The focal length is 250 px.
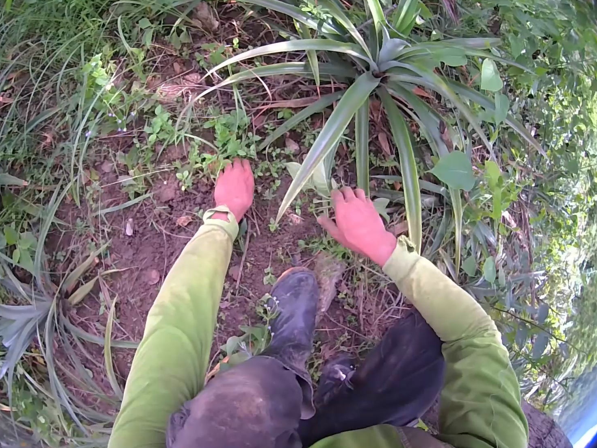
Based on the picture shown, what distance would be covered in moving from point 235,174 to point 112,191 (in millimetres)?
350

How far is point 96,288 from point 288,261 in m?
0.530

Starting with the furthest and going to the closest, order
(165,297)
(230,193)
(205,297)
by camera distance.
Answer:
(230,193) → (205,297) → (165,297)

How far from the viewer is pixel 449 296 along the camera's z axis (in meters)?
0.322

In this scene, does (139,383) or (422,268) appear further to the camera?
(422,268)

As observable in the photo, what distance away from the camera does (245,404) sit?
0.177 meters

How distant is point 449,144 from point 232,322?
26.71 inches

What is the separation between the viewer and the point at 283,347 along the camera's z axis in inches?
15.95

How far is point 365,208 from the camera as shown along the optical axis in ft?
1.403

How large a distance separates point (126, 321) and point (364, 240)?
2.008 ft

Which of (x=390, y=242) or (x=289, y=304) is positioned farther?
(x=289, y=304)

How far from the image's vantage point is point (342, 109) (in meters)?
0.403

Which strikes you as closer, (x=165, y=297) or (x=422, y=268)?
(x=165, y=297)

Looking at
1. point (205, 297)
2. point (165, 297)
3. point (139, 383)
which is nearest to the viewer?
point (139, 383)

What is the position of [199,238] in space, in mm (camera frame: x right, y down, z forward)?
(-170, 25, 405)

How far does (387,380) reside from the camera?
14.58 inches

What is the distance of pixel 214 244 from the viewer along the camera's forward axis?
1.342ft

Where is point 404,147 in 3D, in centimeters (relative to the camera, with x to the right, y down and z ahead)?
(25.5, -17.8, 53.8)

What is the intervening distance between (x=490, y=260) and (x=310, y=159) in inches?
23.09

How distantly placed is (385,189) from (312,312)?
403mm

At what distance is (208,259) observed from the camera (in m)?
0.388

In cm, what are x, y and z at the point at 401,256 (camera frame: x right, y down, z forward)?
(16.3, 5.1, 36.5)

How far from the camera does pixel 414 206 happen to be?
0.522 meters
